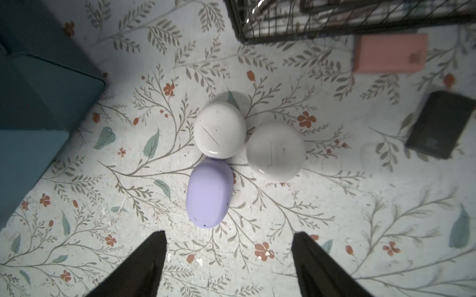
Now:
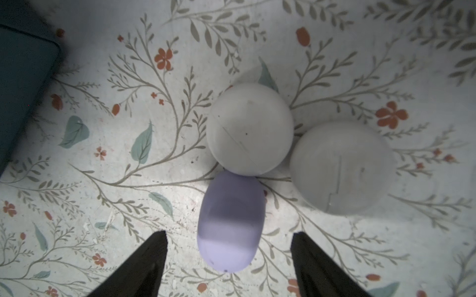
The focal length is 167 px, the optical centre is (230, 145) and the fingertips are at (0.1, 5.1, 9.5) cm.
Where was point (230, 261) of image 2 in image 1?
[207, 218]
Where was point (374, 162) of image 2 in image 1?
[291, 145]
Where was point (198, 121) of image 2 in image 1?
[189, 127]
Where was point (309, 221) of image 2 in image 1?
[265, 195]
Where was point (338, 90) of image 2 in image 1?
[273, 105]
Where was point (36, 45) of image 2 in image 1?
[93, 82]
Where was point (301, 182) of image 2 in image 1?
[251, 161]
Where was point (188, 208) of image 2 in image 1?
[181, 190]
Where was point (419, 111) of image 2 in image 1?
[322, 116]
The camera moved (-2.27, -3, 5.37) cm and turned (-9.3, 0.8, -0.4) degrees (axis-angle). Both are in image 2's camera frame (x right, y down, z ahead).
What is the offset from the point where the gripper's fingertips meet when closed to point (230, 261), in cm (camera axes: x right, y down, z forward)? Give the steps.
Same point in image 1: (207, 218)
Lens distortion: small
Corrected for the turn = (207, 218) rotated by (9.3, -0.8, 0.4) degrees = (206, 188)
Disparity in y = 188 - 261 = -73 px
Pixels from centre = 188 - 145 = 43 px
Depth = (focal length * move down - pixels from centre * move ahead) / disparity = (167 * (-3) - 43 * 5.37) / (-73) = (-501 - 230.91) / (-73) = -731.91 / (-73) = 10.0 cm
Right of the camera ~ 0.0 cm
Down from the camera ~ 6.5 cm
From the fingertips = (right, down, depth) - fingertips = (0.0, 6.5, 10.0) - (0.1, 5.1, 9.5) = (-0.1, 1.4, 0.5) cm
Is that point where the fingertips would close? maybe
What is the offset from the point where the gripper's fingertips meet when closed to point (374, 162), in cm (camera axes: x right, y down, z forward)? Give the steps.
Same point in image 1: (291, 145)
Lens distortion: small
Corrected for the turn = (291, 145) rotated by (9.3, -0.8, 0.4) degrees = (289, 118)
Disparity in x = 289 - 374 = -85 px
Pixels from centre = 289 - 230 = 59 px
Depth = (focal length * move right - pixels from centre * move ahead) / disparity = (167 * (-2.27) - 59 * 5.37) / (-85) = (-379.09 - 316.83) / (-85) = -695.92 / (-85) = 8.2 cm
Right of the camera = (x - centre x) * depth / focal length = (374 - 230) * 8.2 / 167 = 7.1 cm
Down from the camera = (y - centre y) * depth / focal length = (162 - 145) * 8.2 / 167 = 0.8 cm
From the fingertips = (right, down, depth) - fingertips = (7.1, 0.8, 8.2) - (0.1, 5.1, 9.5) = (7.0, -4.3, -1.3) cm
Is that point where the fingertips would close? no
